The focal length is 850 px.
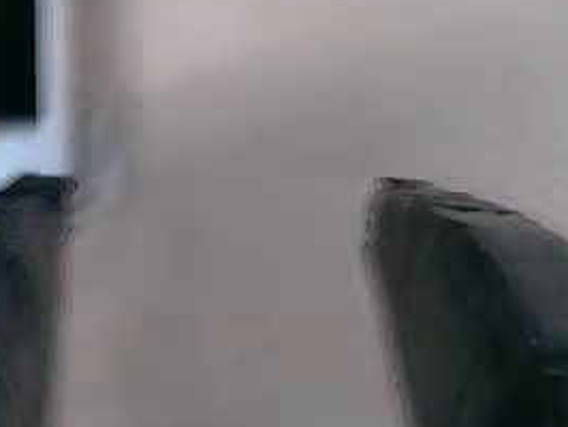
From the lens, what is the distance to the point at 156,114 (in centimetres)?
14.3

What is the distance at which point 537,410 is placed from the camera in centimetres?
7.0

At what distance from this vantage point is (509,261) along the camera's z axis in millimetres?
77

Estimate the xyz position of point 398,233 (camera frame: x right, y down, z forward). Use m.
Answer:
(0.012, 0.002, 0.096)

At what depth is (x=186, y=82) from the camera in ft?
0.481

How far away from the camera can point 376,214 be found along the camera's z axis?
0.334ft

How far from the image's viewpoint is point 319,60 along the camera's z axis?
0.492ft

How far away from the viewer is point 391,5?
0.156m

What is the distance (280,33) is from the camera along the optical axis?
15.2 cm

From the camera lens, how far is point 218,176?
5.38 inches
